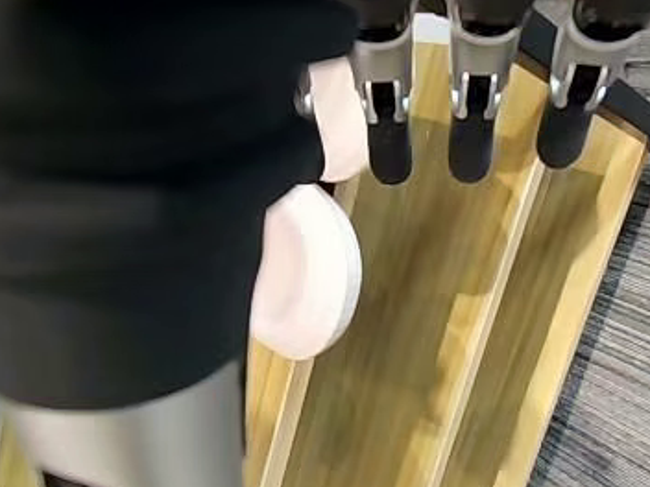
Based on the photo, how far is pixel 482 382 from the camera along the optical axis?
59.5 centimetres

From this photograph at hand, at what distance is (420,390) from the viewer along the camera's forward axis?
18.25 inches

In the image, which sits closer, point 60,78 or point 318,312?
point 60,78

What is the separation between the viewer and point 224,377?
0.060 meters

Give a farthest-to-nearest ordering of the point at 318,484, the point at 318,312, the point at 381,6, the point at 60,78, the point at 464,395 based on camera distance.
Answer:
the point at 318,484, the point at 464,395, the point at 318,312, the point at 381,6, the point at 60,78

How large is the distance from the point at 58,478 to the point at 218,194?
0.033 meters

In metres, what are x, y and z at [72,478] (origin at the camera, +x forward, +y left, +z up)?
(0.057, 0.025, -0.023)

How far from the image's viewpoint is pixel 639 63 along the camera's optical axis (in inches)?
24.39

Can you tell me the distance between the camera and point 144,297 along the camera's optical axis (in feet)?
0.166

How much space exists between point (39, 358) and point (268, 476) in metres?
0.318

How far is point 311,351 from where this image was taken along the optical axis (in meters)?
0.286

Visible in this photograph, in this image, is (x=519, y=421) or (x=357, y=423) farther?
(x=519, y=421)

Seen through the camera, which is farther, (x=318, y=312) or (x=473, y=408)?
(x=473, y=408)

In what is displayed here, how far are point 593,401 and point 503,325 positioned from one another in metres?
0.152

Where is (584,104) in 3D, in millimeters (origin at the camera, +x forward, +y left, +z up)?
(150, -67, 36)

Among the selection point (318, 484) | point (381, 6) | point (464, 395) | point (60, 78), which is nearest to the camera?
point (60, 78)

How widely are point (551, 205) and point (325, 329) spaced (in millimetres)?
389

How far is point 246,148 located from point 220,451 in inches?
1.29

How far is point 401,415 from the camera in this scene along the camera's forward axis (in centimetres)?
47.4

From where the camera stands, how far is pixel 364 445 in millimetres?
496

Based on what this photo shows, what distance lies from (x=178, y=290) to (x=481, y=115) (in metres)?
0.130

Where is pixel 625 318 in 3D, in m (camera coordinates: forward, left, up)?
(0.608, -0.326, -0.081)

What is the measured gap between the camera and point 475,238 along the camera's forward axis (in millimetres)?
447
